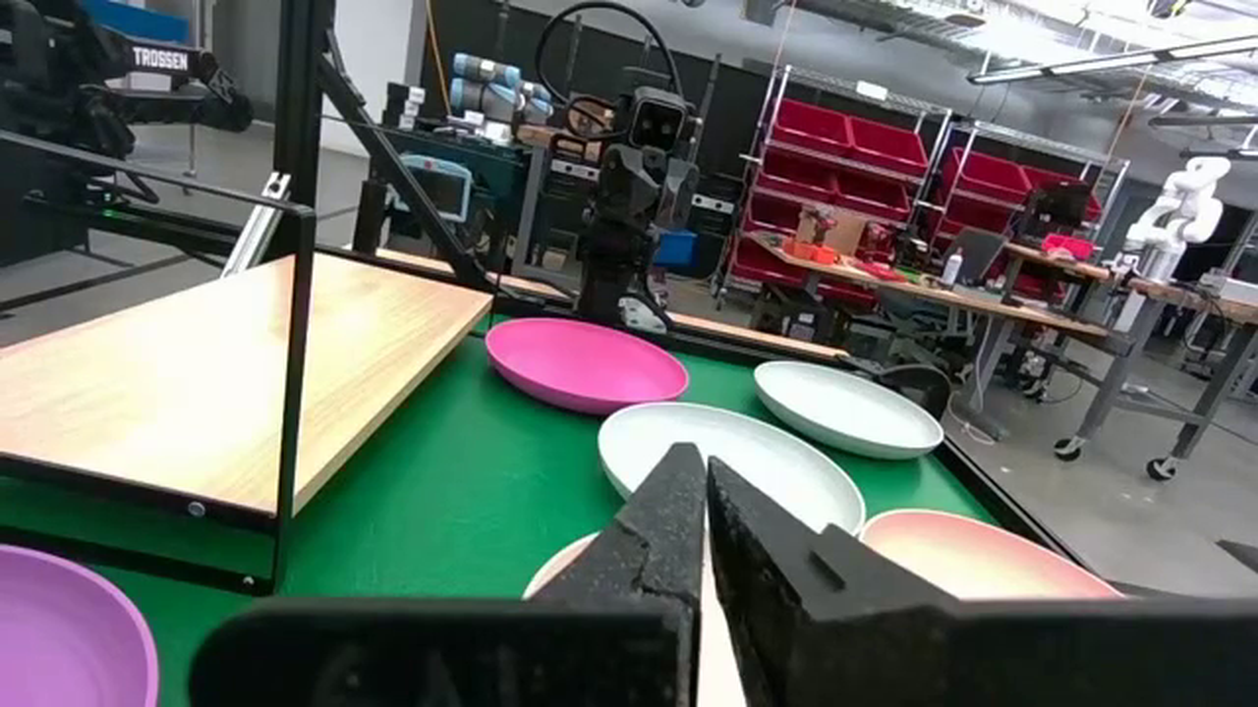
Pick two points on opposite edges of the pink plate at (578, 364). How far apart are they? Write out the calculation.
Actual size: about 18.4 cm
Edges: (488, 345), (683, 390)
Size in pixels = sqrt((683 - 488)^2 + (390 - 345)^2) = 200 px
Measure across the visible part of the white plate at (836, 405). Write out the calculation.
Actual size: about 18.2 cm
Edges: (754, 378), (935, 444)
Size in pixels = sqrt((935 - 754)^2 + (444 - 378)^2) = 193 px
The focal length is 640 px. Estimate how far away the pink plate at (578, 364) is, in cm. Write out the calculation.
Depth = focal length * actual size / size in pixels = 640 * 18.4 / 200 = 58.9 cm
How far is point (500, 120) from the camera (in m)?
2.667
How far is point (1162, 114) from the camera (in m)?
4.554
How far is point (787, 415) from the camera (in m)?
0.589
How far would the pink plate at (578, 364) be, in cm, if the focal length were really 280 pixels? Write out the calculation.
Depth = focal length * actual size / size in pixels = 280 * 18.4 / 200 = 25.8 cm
